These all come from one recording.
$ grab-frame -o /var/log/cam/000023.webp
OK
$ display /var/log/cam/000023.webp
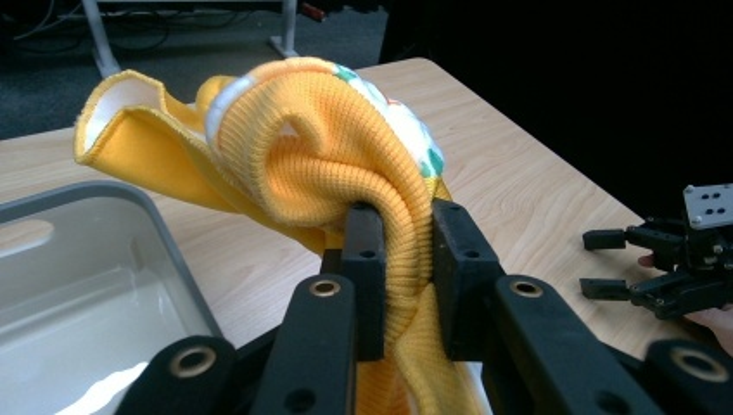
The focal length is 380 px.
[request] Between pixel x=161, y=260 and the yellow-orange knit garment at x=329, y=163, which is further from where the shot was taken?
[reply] Pixel x=161, y=260
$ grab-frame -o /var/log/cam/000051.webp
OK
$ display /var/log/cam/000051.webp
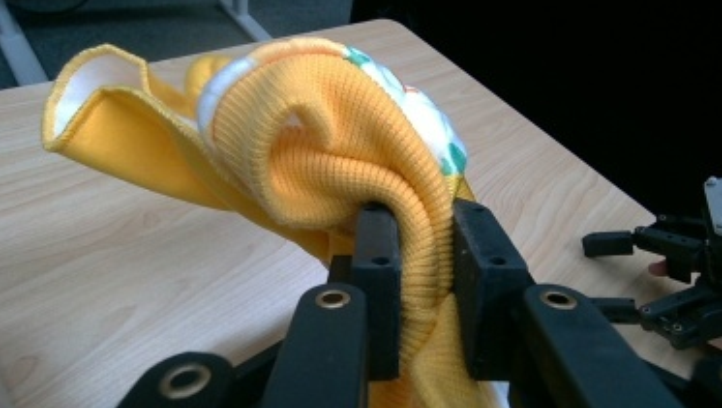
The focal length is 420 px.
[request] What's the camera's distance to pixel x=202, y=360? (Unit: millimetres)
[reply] 62 millimeters
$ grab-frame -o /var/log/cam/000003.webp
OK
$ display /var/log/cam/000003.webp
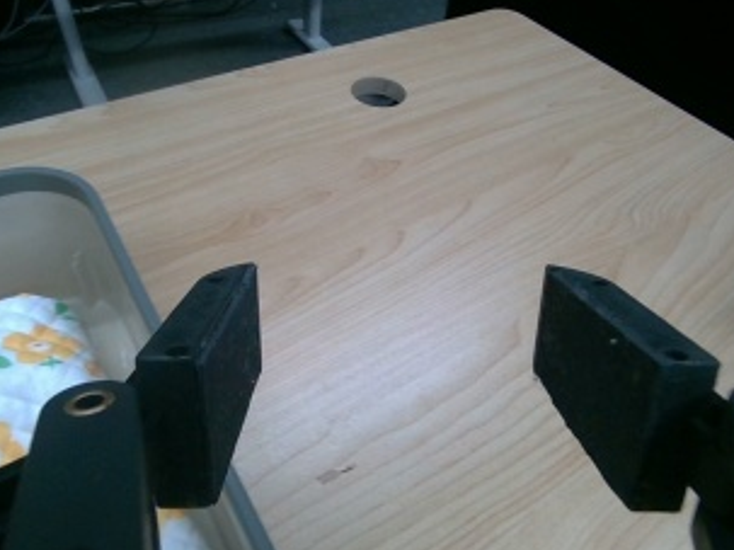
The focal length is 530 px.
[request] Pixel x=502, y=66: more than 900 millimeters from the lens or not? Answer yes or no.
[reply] No
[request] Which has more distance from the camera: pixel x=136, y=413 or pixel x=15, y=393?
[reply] Pixel x=15, y=393
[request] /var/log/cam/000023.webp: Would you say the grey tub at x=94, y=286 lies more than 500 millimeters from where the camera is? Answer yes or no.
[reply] No
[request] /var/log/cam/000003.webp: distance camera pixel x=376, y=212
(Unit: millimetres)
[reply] 371 millimeters
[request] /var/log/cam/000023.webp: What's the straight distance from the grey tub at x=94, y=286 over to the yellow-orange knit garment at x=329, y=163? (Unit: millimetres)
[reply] 268 millimeters
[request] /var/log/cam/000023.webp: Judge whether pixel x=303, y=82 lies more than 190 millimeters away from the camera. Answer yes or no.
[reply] No
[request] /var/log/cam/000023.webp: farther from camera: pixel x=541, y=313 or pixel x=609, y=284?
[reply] Pixel x=609, y=284
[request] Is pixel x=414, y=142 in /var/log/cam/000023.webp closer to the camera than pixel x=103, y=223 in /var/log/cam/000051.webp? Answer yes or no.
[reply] Yes
